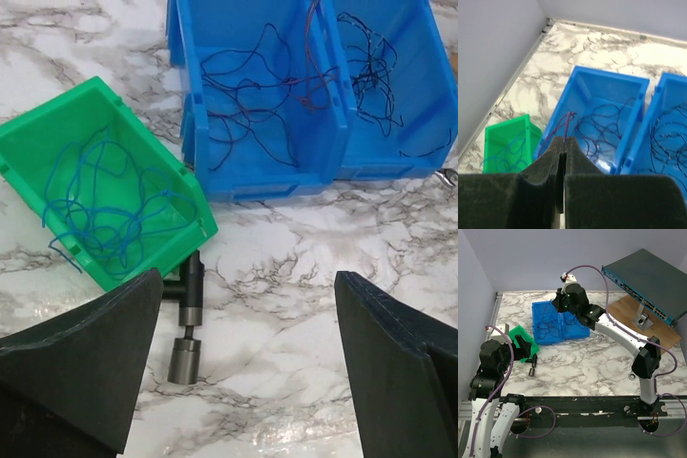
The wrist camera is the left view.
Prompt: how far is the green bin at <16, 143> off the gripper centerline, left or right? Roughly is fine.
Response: 210 mm left

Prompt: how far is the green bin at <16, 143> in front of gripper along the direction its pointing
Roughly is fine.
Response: Approximately 183 mm

